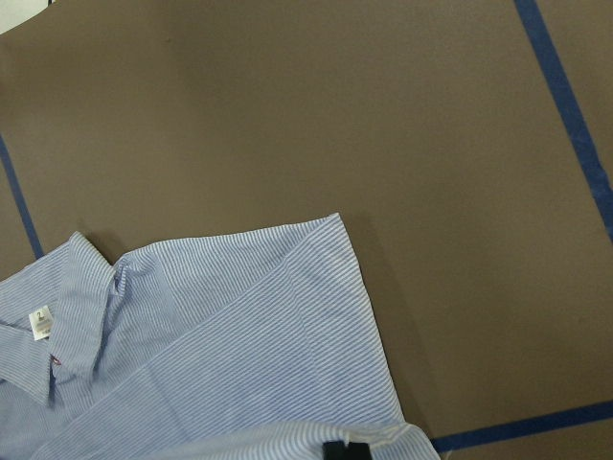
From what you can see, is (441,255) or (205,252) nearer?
(441,255)

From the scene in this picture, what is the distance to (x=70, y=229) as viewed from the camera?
35.9 centimetres

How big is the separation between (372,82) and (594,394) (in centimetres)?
22.2

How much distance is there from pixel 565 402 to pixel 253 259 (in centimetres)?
20.9

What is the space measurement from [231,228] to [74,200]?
0.466ft

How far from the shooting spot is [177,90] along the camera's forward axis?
319 mm

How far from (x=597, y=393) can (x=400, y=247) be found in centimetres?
13.5

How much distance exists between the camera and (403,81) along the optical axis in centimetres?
26.9

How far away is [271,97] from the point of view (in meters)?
0.297

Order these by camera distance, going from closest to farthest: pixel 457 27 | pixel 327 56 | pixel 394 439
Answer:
pixel 394 439 < pixel 457 27 < pixel 327 56

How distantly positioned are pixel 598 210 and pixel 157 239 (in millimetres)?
288

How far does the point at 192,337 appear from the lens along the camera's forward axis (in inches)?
12.85

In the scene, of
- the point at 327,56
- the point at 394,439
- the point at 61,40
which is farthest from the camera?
the point at 61,40

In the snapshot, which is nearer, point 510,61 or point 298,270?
point 510,61

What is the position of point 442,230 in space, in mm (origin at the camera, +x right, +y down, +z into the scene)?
(82, 1, 268)

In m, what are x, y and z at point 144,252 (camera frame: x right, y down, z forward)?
(-0.124, 0.018, 0.335)

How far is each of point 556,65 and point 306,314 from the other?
0.679ft

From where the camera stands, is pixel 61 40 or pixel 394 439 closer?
pixel 394 439

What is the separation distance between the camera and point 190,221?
1.062 ft

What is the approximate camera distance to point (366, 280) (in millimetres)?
285

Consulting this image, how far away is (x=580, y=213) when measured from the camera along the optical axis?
24.4cm

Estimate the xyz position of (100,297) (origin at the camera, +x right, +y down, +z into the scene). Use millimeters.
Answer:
(-161, 54, 344)

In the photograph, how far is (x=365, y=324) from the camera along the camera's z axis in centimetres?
27.4
